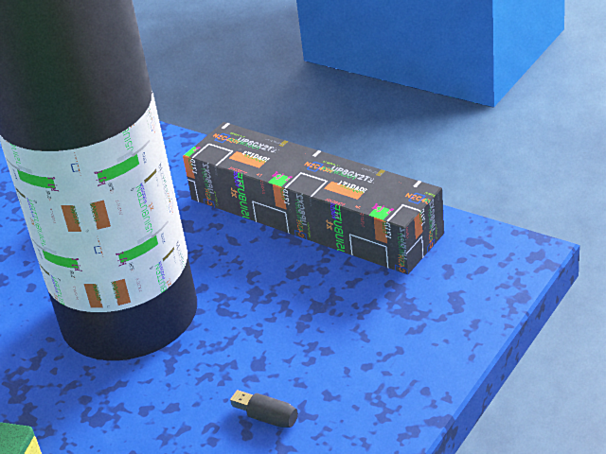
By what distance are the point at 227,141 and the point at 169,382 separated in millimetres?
197

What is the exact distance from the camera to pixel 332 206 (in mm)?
768

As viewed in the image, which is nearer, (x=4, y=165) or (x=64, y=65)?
(x=64, y=65)

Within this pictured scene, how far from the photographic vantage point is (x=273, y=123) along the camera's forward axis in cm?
212.7

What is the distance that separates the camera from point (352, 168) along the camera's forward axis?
0.794 metres

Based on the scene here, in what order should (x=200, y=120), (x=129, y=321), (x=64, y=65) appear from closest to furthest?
(x=64, y=65) → (x=129, y=321) → (x=200, y=120)

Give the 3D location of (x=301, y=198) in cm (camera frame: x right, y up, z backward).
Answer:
(-0.1, 1.9, -78.1)

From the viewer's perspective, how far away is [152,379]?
716 mm

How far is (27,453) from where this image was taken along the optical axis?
63.8cm

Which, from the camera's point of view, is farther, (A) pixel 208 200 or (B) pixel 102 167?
(A) pixel 208 200

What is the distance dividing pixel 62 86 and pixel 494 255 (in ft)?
0.997

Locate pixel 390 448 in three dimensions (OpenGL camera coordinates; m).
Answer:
(0.047, -0.120, -0.654)

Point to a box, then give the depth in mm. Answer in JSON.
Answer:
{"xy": [316, 196], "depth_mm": 775}

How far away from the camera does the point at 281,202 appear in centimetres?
79.6

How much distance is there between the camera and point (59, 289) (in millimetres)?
709

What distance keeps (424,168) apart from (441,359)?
4.219 ft

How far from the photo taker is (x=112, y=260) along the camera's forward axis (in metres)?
0.685

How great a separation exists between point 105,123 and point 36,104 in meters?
0.037
